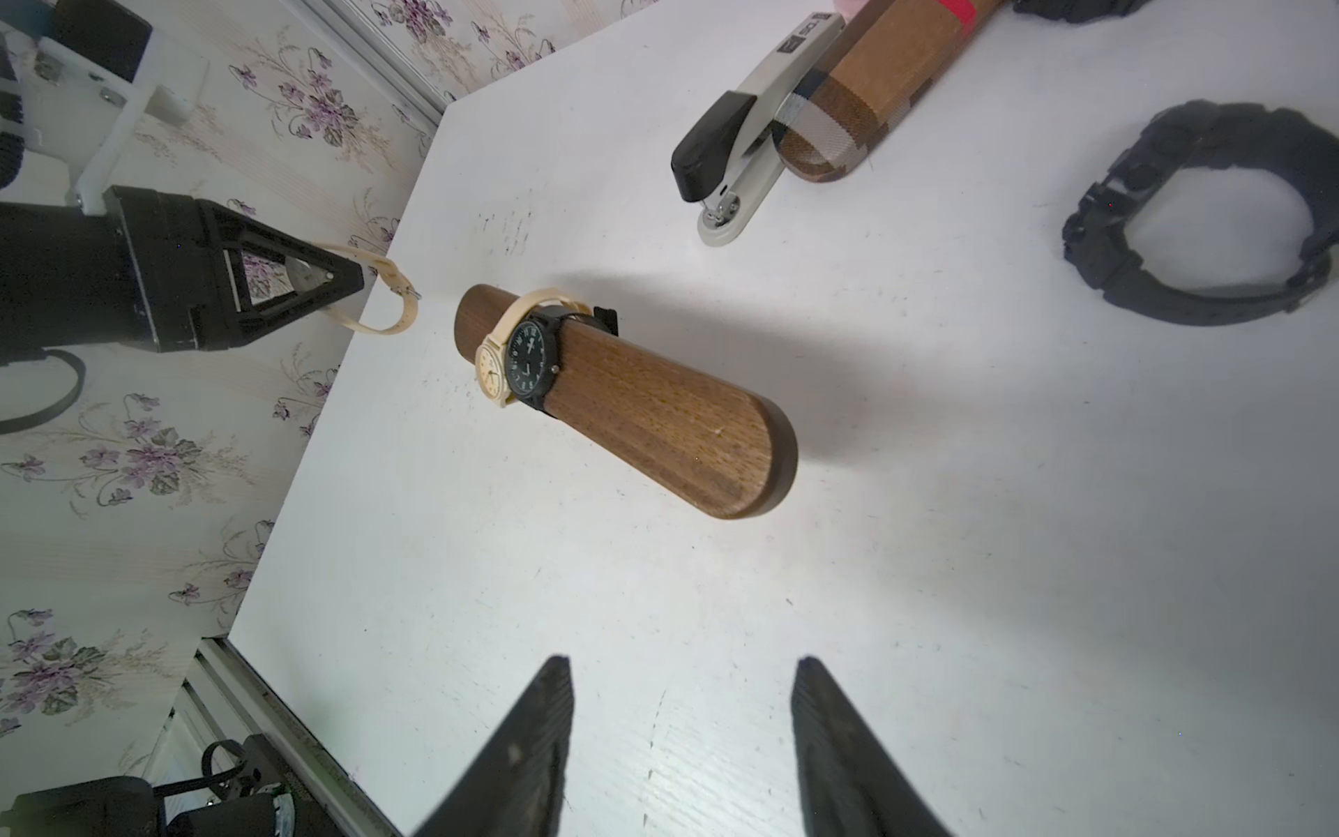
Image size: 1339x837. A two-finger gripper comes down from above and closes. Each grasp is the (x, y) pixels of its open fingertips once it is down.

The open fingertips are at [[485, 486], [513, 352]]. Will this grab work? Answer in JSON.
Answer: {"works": false, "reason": "slips"}

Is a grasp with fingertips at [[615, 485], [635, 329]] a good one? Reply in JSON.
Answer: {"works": true}

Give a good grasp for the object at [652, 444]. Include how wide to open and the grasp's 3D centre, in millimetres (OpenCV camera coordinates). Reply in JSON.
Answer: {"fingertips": [[600, 472], [657, 341]], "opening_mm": 72, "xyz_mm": [-24, -5, 251]}

